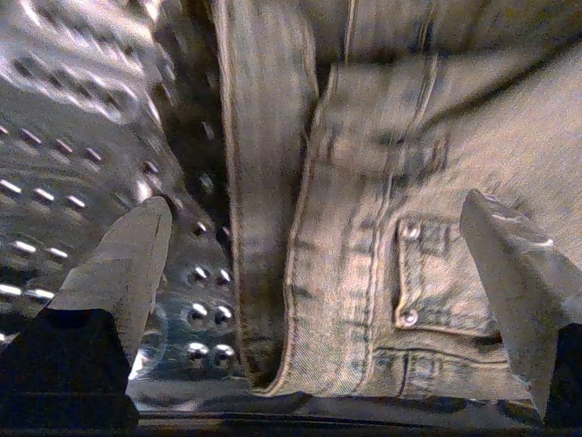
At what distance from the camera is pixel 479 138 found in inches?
6.20

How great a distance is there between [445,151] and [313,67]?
6.2cm

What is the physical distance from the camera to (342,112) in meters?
0.145

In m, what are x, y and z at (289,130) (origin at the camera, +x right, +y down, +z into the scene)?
(-0.001, -0.034, 0.149)

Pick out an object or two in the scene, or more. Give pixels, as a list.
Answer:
- perforated drum wall [17,182]

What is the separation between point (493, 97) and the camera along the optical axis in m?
0.151

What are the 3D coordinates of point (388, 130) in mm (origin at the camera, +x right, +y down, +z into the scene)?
(37, -33, 149)

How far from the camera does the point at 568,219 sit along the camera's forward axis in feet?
0.532

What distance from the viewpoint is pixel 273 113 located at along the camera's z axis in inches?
5.74

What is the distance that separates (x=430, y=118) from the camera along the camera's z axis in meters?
0.151

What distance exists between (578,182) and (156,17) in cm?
17.6

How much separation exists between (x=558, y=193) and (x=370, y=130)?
86mm

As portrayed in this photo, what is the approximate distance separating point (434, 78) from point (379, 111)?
23mm

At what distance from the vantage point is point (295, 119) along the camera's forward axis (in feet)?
0.488

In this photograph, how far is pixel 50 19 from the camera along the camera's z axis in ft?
0.412
